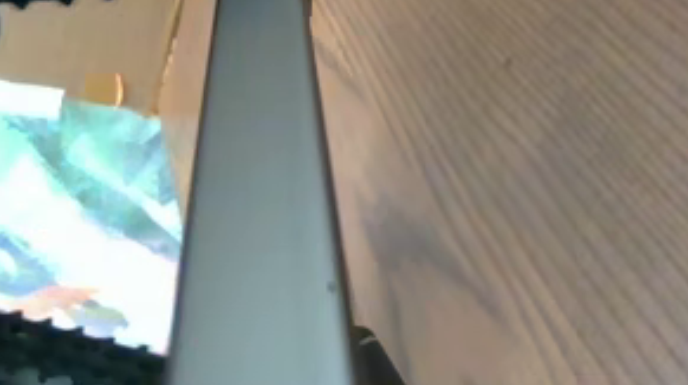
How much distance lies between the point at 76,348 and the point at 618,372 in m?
0.155

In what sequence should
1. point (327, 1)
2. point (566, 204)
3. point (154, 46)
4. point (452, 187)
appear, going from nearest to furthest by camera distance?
point (566, 204)
point (452, 187)
point (327, 1)
point (154, 46)

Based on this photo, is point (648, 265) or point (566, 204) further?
point (566, 204)

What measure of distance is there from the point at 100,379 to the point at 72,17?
69.6 cm

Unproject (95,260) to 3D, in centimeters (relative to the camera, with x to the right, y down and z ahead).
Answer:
(-32.4, 8.9, 98.3)

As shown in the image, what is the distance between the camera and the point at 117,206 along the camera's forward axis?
0.943 meters

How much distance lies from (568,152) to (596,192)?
1.8 cm

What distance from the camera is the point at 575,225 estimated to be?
244mm

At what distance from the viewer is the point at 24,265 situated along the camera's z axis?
95.1cm

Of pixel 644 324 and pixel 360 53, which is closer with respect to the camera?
pixel 644 324

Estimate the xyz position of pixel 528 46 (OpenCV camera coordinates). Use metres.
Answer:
(0.063, -0.051, 0.271)

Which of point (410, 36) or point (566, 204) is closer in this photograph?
point (566, 204)

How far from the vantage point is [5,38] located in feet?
2.454

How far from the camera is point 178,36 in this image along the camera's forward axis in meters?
0.790

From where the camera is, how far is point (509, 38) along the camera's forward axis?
0.920 ft

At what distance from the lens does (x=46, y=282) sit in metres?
0.979

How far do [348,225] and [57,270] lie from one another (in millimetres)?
706

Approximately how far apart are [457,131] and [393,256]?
2.63 inches

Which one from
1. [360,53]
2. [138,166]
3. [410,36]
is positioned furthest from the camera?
[138,166]

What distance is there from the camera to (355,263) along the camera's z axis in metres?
0.368

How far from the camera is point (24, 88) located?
80.2cm

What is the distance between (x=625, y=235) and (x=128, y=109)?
28.48 inches

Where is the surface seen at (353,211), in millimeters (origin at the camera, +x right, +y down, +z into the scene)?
(4, 8, 376)
